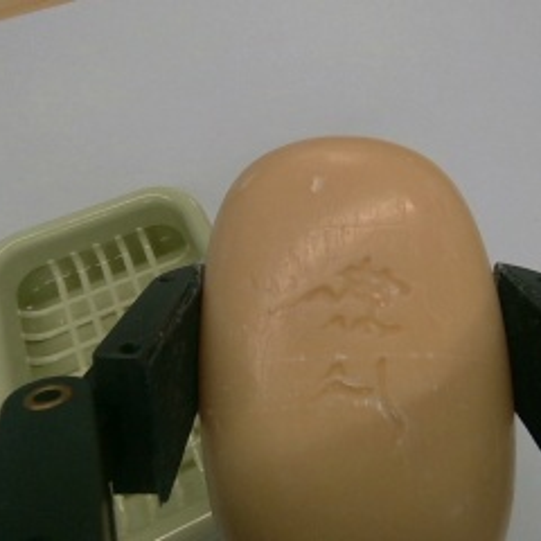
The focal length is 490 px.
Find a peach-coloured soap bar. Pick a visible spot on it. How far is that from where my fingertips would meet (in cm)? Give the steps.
Where the fingertips would meet: at (339, 303), depth: about 11.4 cm
Peach-coloured soap bar: at (359, 404), depth: about 7.4 cm
Ahead = object depth - fingertip depth = 7.4 - 11.4 = -4.0 cm
Right of the fingertips: about 0.0 cm
Down from the fingertips: about 1.3 cm
Distance = sqrt(ahead^2 + right^2 + down^2) = sqrt((-4.0)^2 + 0.0^2 + 1.3^2) = 4.2 cm
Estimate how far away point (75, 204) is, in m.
0.224
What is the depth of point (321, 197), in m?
0.087
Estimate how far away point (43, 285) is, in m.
0.185
